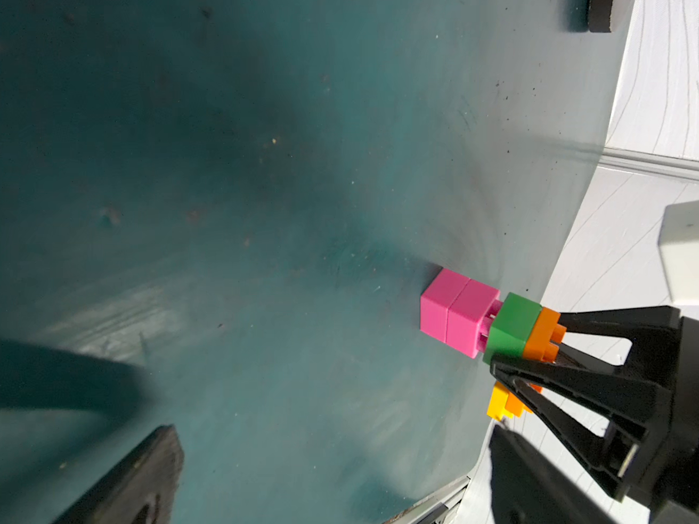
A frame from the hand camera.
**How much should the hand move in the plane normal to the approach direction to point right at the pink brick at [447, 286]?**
In gripper coordinates, pointing the fingers straight at the pink brick at [447, 286] calls for a shift of 6.6 cm right and 3.1 cm down.

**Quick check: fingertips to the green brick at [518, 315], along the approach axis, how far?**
Around 10.5 cm to go.

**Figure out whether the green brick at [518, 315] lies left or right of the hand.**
Right!

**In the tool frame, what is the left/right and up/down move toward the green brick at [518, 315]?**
The gripper should go 10.4 cm right and 3.9 cm down.

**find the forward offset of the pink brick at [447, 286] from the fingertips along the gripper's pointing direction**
Around 12.1 cm to go.

